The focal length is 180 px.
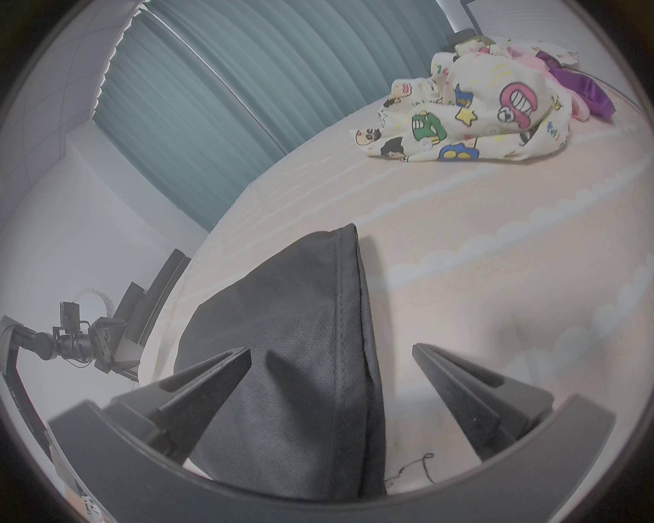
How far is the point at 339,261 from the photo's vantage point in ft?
0.363

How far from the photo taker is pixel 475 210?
4.18 inches

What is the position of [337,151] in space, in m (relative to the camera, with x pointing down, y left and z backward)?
(-0.276, -0.027, -0.400)

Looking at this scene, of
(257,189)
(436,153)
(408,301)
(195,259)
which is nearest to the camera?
(408,301)

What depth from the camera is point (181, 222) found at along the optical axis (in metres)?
1.861

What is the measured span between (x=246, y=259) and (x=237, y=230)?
23.1cm

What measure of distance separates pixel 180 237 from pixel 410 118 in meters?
2.569

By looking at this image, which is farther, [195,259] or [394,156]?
[195,259]

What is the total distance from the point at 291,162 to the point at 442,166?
27.75 inches

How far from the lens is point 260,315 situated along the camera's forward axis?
0.132m

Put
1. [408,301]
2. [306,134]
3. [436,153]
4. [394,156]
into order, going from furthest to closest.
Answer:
1. [306,134]
2. [394,156]
3. [436,153]
4. [408,301]

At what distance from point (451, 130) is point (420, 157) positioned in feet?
0.163

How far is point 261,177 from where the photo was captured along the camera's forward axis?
3.512 ft

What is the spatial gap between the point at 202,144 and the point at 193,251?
4.300ft

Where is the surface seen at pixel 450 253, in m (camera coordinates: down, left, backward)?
(-0.006, -0.082, -0.102)

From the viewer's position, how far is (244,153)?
4.514 feet

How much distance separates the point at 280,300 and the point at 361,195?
15.6cm

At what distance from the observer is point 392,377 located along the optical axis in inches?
3.15

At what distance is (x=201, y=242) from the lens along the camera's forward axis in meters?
2.061

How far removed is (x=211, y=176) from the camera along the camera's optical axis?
1547 mm

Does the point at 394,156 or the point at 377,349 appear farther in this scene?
the point at 394,156

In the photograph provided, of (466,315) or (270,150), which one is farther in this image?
(270,150)

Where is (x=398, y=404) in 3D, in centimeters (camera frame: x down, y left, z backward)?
(7.1, -3.6, -7.0)
